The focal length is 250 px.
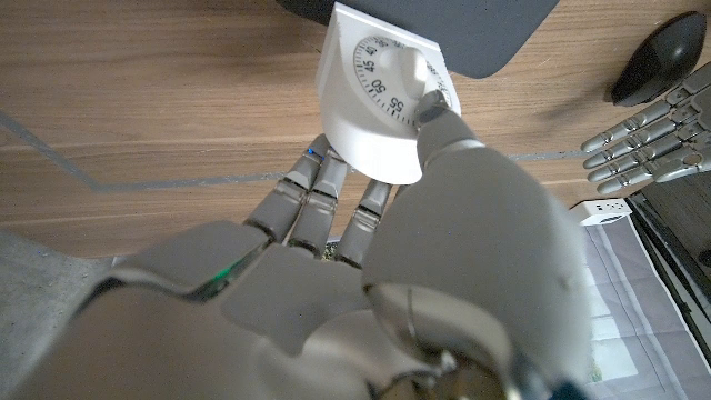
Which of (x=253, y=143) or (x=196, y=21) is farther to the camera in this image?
(x=253, y=143)

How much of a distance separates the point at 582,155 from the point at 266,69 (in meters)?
0.623

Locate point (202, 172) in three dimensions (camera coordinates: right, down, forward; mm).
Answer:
(-244, -52, 384)

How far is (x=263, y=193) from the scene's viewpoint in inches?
17.54

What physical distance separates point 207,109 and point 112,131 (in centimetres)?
12.1

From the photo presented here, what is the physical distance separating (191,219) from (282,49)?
0.365 meters

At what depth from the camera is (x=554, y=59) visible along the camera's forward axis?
12.70 inches

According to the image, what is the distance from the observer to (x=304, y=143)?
0.369 metres

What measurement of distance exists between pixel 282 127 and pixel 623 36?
0.451m

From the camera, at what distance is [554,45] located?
30.6 centimetres

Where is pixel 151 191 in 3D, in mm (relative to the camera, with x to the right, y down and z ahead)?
(-335, -25, 397)

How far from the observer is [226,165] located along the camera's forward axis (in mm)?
378

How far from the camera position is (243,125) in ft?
1.076

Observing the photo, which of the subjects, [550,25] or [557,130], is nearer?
[550,25]

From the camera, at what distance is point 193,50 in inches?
9.76

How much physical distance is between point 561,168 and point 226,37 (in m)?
0.656

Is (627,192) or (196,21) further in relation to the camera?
(627,192)

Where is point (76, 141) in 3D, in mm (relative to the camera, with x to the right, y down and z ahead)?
(-352, -77, 307)

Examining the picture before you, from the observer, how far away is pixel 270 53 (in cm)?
26.2

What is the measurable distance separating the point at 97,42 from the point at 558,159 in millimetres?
719

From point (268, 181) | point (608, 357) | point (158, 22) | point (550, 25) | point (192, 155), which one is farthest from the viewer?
point (608, 357)

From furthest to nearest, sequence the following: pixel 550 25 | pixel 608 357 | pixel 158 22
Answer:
pixel 608 357 > pixel 550 25 > pixel 158 22

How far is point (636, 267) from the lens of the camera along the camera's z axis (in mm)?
704
